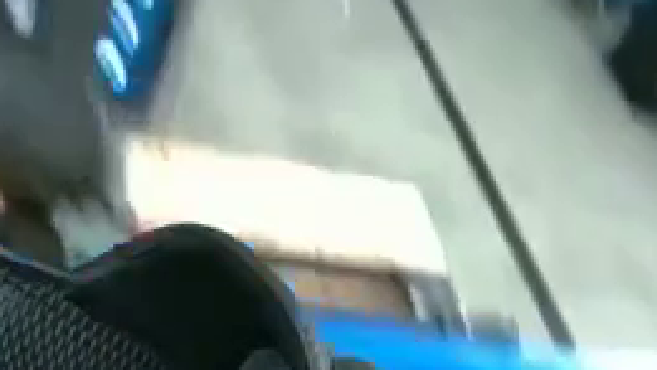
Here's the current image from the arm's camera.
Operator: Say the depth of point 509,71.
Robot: approximately 352.9 cm
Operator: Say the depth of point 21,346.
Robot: approximately 14.3 cm
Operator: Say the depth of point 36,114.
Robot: approximately 51.5 cm
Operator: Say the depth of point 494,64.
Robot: approximately 350.7 cm
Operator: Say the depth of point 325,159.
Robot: approximately 251.5 cm
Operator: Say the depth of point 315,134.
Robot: approximately 260.4 cm
